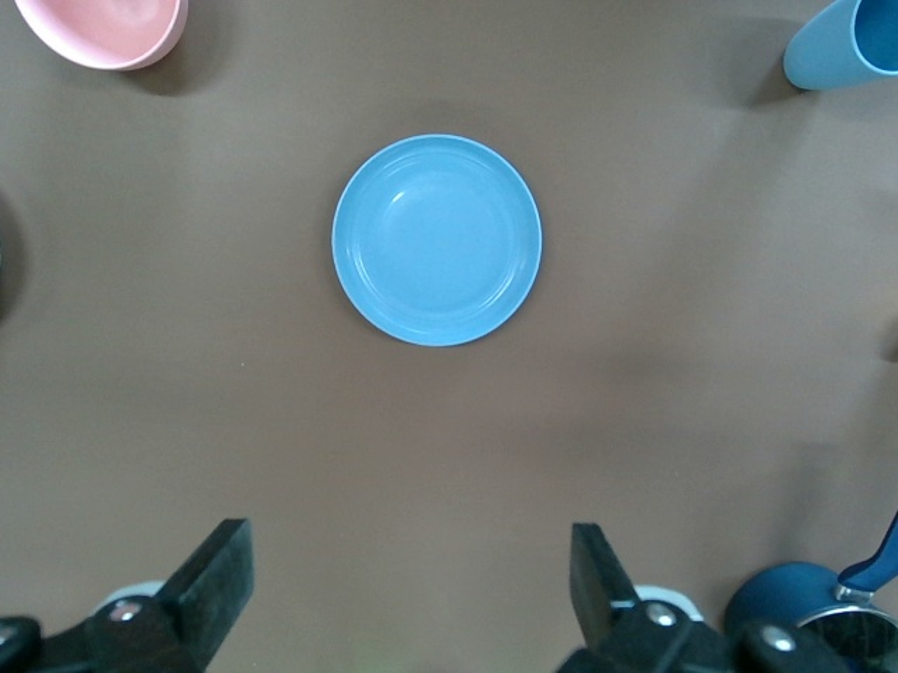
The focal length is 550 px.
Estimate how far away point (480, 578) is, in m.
0.62
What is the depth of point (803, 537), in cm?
61.6
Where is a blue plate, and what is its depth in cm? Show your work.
Position in the image: (438, 234)
Endpoints: (437, 135), (437, 345)
Size in pixels = 345 − 135 = 210 px
True size ≈ 20.0 cm
Distance = focal length × true size / size in pixels = 550 × 20.0 / 210 = 52.4 cm
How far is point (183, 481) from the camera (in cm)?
58.8
